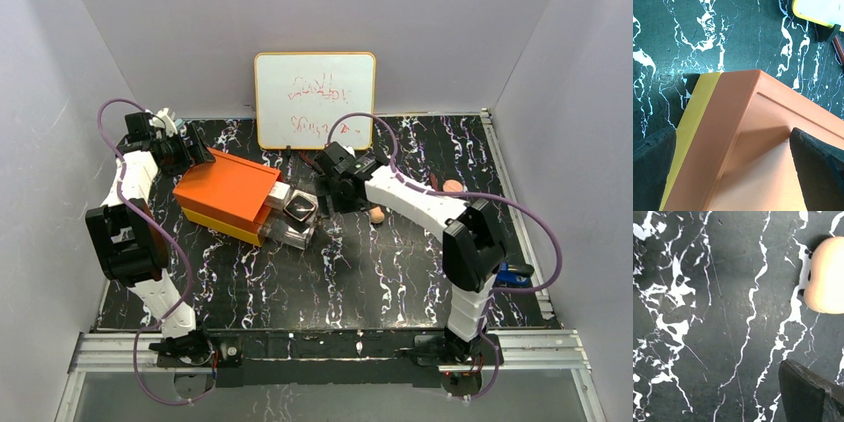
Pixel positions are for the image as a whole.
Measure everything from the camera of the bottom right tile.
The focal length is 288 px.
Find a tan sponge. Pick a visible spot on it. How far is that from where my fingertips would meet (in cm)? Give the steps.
Where the fingertips would meet: pixel (697, 365), depth ≈ 14.9 cm
Tan sponge: pixel (829, 275), depth ≈ 19.9 cm
Forward = object depth − fingertip depth = 19.9 − 14.9 = 5.0 cm
Right of the fingertips ≈ 9.0 cm
Down from the fingertips ≈ -5.6 cm
Straight-line distance = √(forward² + right² + down²) = √(5.0² + 9.0² + (-5.6)²) = 11.7 cm
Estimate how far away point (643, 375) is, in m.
0.261
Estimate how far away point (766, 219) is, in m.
0.209
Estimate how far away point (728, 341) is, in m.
0.250
